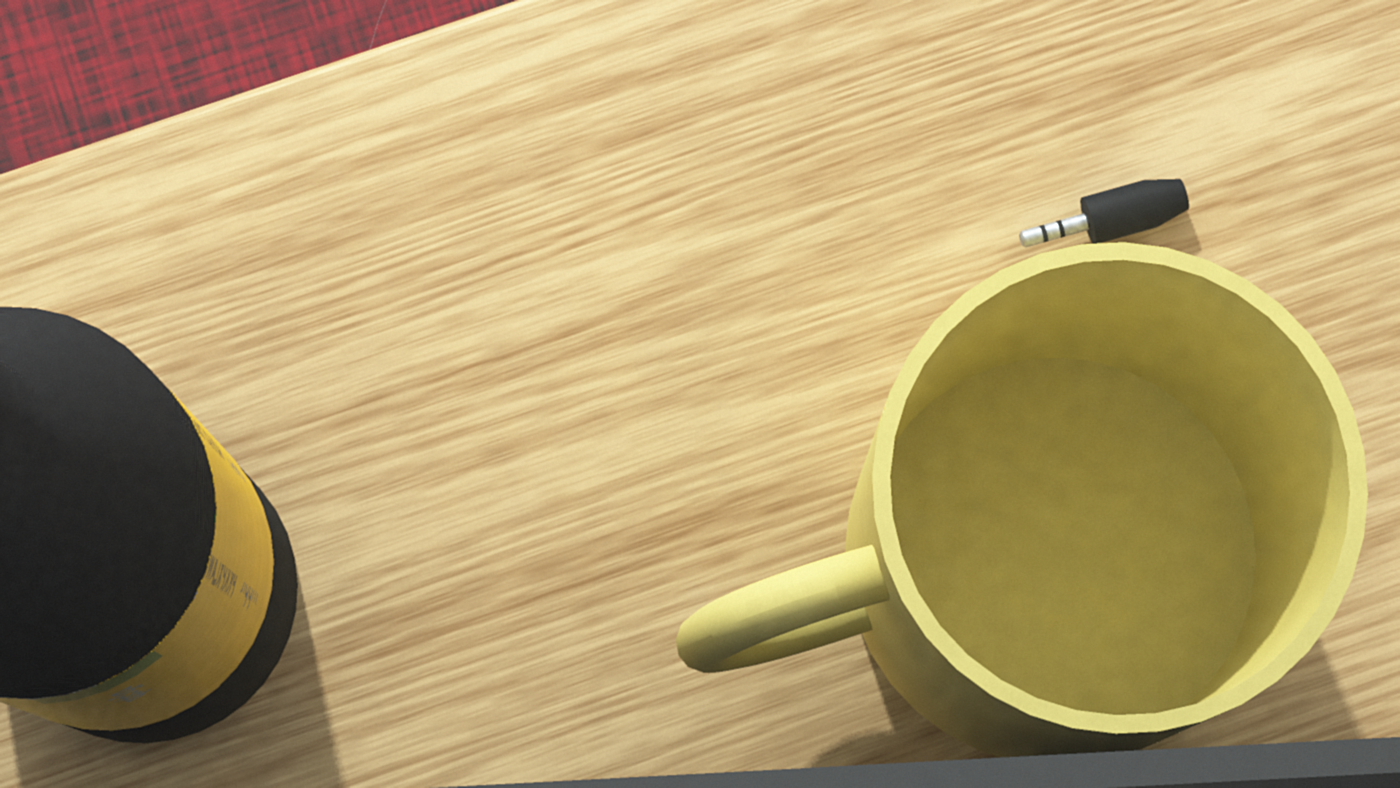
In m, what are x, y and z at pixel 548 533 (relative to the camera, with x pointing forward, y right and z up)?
(0.657, -0.030, -0.028)

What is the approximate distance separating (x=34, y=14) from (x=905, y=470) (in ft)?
3.096

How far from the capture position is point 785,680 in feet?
2.139

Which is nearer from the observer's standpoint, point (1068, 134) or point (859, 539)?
point (859, 539)

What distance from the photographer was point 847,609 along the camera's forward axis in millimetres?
571

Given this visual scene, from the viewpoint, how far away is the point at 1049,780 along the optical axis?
430 millimetres

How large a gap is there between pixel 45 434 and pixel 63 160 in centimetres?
20.6

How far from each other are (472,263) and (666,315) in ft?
0.132

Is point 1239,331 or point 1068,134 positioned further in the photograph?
point 1068,134

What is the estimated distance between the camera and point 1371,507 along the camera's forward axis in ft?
2.159

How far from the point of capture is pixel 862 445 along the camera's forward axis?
660 mm

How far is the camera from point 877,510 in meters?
0.559

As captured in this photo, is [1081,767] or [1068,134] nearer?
[1081,767]

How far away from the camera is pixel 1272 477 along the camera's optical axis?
0.625 metres

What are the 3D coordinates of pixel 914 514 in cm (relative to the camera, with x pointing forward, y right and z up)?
(65.3, 4.2, -2.4)

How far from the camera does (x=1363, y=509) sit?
559mm

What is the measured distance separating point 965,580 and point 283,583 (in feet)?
0.435

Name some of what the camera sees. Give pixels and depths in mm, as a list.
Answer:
- mug [1083,510]: 654 mm
